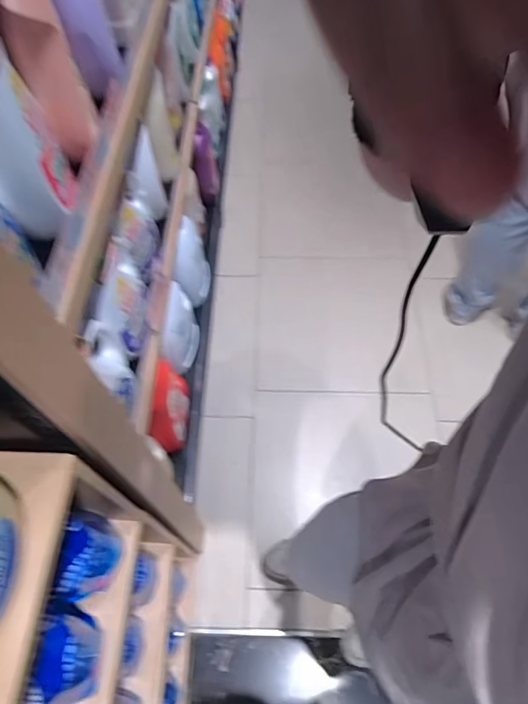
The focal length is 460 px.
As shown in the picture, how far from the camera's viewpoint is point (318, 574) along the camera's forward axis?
2.292 ft

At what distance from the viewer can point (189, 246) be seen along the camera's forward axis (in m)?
1.394

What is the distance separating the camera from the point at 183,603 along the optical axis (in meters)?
1.153

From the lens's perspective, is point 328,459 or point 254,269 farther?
point 254,269

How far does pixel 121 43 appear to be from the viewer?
0.812 meters

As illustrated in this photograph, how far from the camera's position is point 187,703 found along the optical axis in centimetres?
105.7

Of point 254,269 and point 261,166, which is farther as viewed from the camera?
point 261,166

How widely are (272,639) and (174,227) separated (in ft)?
3.668

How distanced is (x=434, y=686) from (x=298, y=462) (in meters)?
1.071

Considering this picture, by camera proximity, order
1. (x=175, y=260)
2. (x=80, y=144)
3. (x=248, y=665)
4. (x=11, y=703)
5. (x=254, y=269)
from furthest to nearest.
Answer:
(x=254, y=269) > (x=175, y=260) > (x=248, y=665) > (x=80, y=144) > (x=11, y=703)

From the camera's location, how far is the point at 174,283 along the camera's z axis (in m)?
1.313

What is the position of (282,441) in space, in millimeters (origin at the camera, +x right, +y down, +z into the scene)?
(58, 280, 1424)

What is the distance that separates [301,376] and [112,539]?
3.160 ft

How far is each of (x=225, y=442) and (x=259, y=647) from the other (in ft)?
1.755

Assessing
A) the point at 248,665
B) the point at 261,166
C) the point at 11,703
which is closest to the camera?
the point at 11,703

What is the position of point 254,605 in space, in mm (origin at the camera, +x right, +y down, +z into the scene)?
(-25, 651, 1172)

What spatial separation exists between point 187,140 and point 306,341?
773 millimetres

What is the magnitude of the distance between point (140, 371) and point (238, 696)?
80.4 centimetres

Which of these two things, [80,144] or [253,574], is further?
[253,574]

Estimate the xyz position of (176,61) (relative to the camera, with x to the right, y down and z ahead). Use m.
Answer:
(-0.231, -0.766, 1.203)

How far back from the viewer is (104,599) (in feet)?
2.074

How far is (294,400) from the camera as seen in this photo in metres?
1.457

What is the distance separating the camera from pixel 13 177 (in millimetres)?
520
